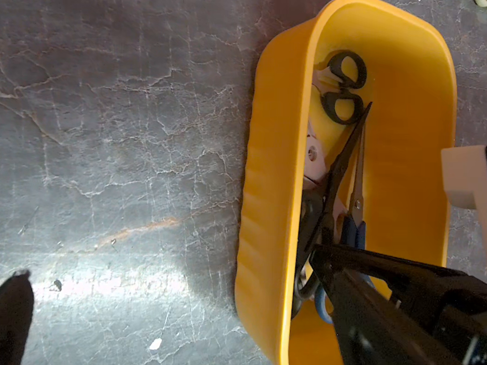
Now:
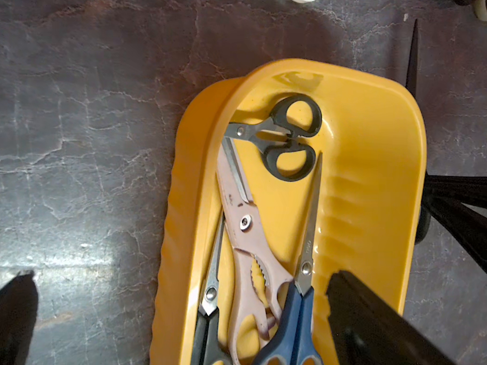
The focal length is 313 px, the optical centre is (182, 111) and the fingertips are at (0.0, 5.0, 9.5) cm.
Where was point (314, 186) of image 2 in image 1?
[361, 132]
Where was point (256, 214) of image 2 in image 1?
[319, 146]
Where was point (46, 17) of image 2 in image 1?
out of view
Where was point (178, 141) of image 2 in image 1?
[256, 78]
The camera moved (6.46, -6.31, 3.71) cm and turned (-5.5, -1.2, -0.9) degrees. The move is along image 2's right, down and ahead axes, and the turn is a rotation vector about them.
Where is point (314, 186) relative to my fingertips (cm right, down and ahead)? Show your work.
In image 1: (361, 132)
Lens distortion: small
With the camera's turn undone = (361, 132) rotated by (5.5, 1.2, 0.9) degrees = (369, 105)
Parallax in y = 105 - 186 = -81 px
Pixels from centre = 105 - 111 = -6 px
Depth = (focal length * move down - pixels from centre * move ahead) / parallax = (313 * (-6.31) - (-6) * 3.71) / (-81) = (-1975.03 - (-22.26)) / (-81) = -1952.77 / (-81) = 24.1 cm
Right of the camera ~ 10.2 cm
Down from the camera ~ 5.4 cm
Offset = (right, down, depth) - fingertips = (10.2, 5.4, 24.1) - (0.0, 5.0, 9.5) = (10.2, 0.4, 14.6) cm
Is that point where the fingertips would close? no
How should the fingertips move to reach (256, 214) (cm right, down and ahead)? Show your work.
In image 1: (319, 146)
Lens distortion: small
With the camera's turn undone = (319, 146) rotated by (5.5, 1.2, 0.9) degrees = (326, 118)
Parallax in y = 118 - 214 = -96 px
Pixels from centre = 118 - 111 = 7 px
Depth = (focal length * move down - pixels from centre * move ahead) / parallax = (313 * (-6.31) - 7 * 3.71) / (-96) = (-1975.03 - 25.97) / (-96) = -2001 / (-96) = 20.8 cm
Right of the camera ~ 5.0 cm
Down from the camera ~ 6.4 cm
Offset = (right, down, depth) - fingertips = (5.0, 6.4, 20.8) - (0.0, 5.0, 9.5) = (5.0, 1.4, 11.3) cm
Is that point where the fingertips would close? no
